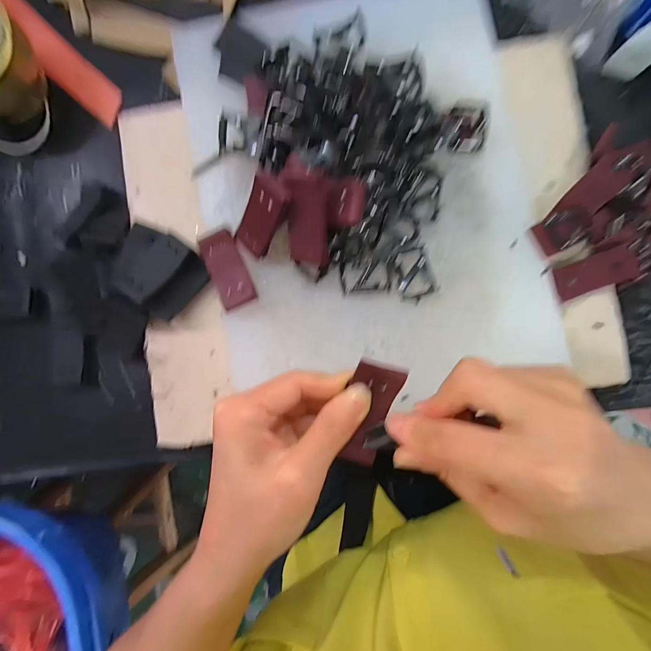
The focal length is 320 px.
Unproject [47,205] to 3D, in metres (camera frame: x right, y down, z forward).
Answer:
(-0.270, -0.117, 0.310)

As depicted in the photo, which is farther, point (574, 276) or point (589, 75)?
point (589, 75)

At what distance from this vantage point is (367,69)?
0.812 ft

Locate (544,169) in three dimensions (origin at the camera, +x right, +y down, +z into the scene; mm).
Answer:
(182, -129, 265)

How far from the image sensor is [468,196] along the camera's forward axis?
0.249 metres

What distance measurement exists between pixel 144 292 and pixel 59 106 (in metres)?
0.246

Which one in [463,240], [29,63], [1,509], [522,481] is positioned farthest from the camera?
[1,509]

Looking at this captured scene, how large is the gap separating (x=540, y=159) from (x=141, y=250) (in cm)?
33.2

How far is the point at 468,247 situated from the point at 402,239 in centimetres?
5.2

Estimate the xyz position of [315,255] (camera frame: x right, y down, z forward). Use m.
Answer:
(-0.007, -0.050, 0.228)

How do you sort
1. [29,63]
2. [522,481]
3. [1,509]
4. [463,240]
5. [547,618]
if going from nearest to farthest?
[522,481]
[547,618]
[463,240]
[29,63]
[1,509]

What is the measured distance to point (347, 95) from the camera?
0.246 m

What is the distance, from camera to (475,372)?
0.478 ft

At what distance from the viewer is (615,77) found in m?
0.294

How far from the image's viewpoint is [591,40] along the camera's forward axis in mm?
286

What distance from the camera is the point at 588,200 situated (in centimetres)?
25.8

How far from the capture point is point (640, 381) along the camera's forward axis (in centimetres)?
28.4

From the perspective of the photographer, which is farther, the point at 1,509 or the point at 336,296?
the point at 1,509

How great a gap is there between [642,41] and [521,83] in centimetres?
11.7

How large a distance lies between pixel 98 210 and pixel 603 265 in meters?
0.423

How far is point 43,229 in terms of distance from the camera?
30.9cm

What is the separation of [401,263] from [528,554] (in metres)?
0.226
